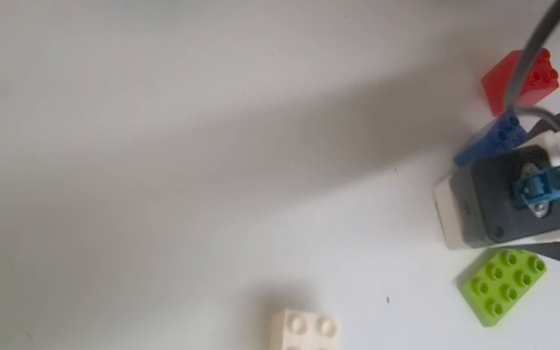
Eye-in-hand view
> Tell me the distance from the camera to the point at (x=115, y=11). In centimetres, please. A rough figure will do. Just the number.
30
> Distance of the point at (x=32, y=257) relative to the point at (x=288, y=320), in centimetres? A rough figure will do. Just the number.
14
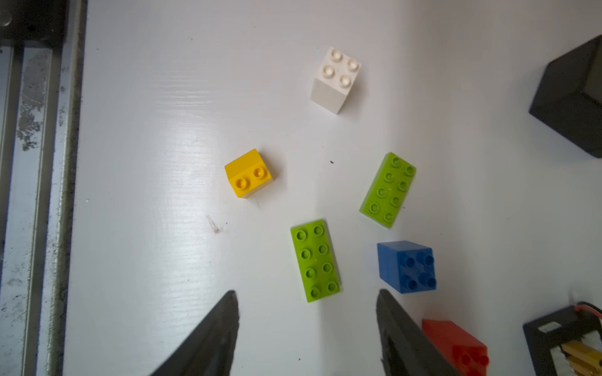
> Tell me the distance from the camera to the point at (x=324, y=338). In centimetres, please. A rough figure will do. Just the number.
20
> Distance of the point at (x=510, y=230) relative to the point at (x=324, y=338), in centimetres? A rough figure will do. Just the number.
22
